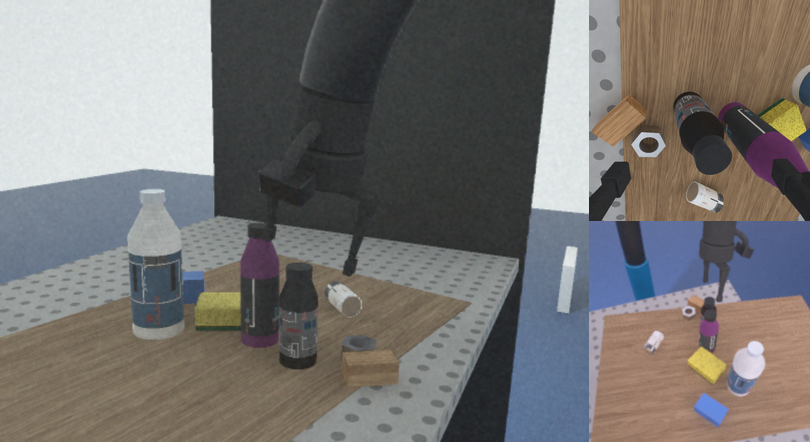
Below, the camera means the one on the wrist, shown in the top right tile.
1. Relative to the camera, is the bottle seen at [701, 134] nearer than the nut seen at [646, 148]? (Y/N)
Y
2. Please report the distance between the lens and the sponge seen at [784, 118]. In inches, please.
approx. 9.5 inches
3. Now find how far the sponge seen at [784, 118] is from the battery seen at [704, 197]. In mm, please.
approx. 177 millimetres
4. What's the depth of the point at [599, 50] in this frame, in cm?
approx. 18.4 centimetres
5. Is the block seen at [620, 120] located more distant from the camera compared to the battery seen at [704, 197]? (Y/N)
N
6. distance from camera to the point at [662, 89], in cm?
approx. 21.5 centimetres
